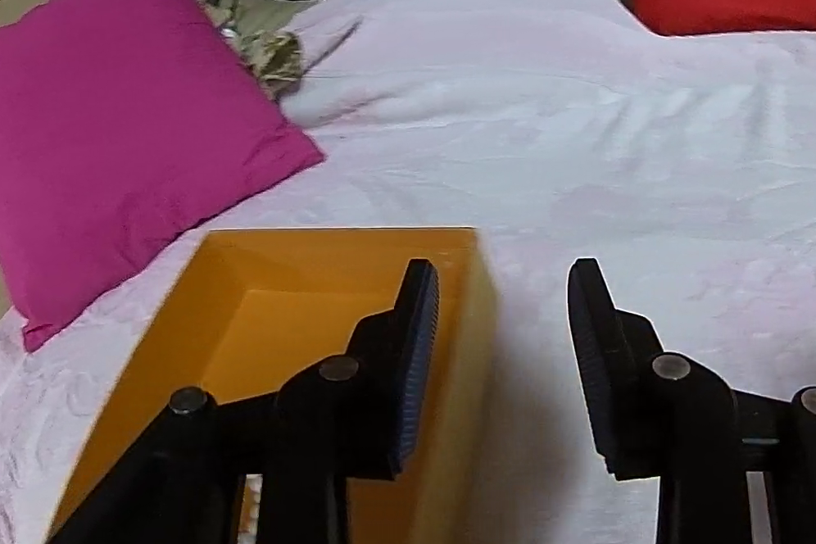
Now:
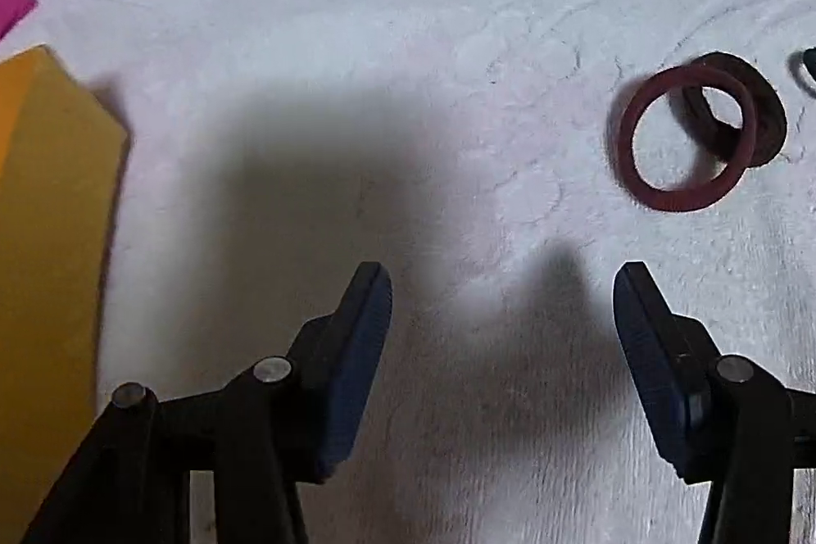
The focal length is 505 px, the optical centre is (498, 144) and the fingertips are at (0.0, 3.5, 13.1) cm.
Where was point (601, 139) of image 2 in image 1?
out of view
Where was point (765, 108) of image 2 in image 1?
out of view
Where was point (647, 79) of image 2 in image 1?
out of view
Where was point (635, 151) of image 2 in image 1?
out of view
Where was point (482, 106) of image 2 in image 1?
[763, 306]
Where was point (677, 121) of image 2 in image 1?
out of view
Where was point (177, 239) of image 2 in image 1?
[551, 381]
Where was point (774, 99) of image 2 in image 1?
out of view
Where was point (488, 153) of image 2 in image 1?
[769, 335]
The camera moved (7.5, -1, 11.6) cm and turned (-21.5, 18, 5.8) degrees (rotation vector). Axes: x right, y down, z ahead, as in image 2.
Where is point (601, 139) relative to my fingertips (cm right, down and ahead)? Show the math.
Same point in image 1: out of view, so can't triangulate
Estimated depth ≈ 17.7 cm
Right of the camera = (x - centre x) * depth / focal length = (601 - 498) * 17.7 / 505 = 3.6 cm
Down from the camera = (y - centre y) * depth / focal length = (139 - 144) * 17.7 / 505 = -0.2 cm
Offset = (right, down, depth) - fingertips = (3.6, -0.2, 17.7) - (0.0, 3.5, 13.1) = (3.6, -3.7, 4.6) cm
Between the fingers? no
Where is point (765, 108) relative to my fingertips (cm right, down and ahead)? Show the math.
Same point in image 1: out of view, so can't triangulate
Estimated depth ≈ 17.7 cm
Right of the camera ≈ 10.4 cm
Down from the camera ≈ -1.4 cm
Offset = (right, down, depth) - fingertips = (10.4, -1.4, 17.7) - (0.0, 3.5, 13.1) = (10.4, -4.9, 4.6) cm
Between the fingers? no
